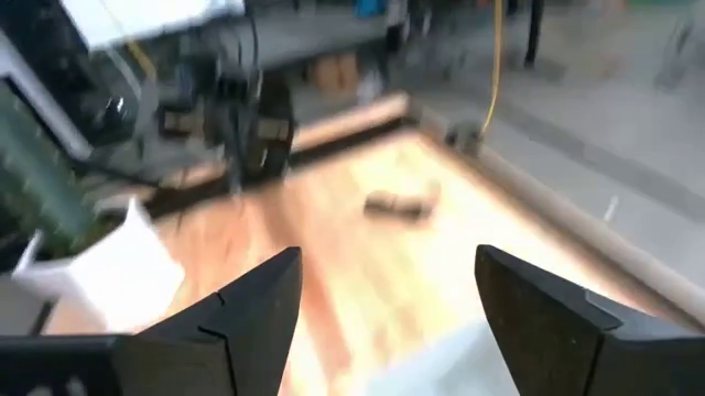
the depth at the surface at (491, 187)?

Approx. 59.0cm.

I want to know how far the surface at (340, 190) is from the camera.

Approx. 66.0cm.

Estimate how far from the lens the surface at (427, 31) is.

Approx. 339.0cm.

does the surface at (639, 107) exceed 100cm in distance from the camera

Yes.

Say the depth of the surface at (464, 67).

Approx. 330.4cm.

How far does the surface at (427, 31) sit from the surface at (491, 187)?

Approx. 323.9cm.

